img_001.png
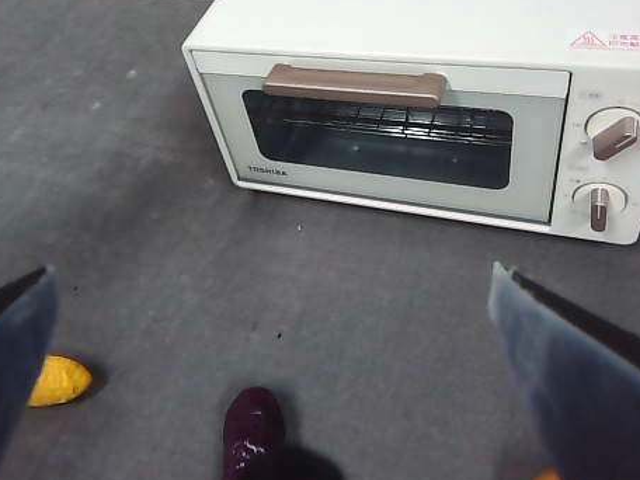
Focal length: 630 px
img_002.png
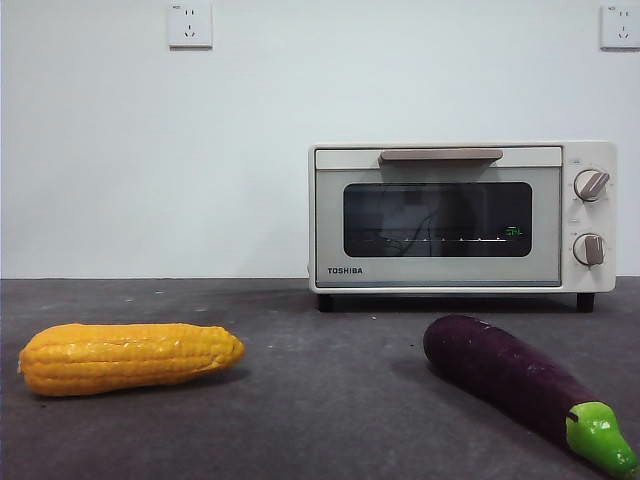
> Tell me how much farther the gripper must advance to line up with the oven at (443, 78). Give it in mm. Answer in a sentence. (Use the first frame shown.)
Along the gripper's pointing direction, the oven at (443, 78) lies ahead of the fingertips by 321 millimeters.
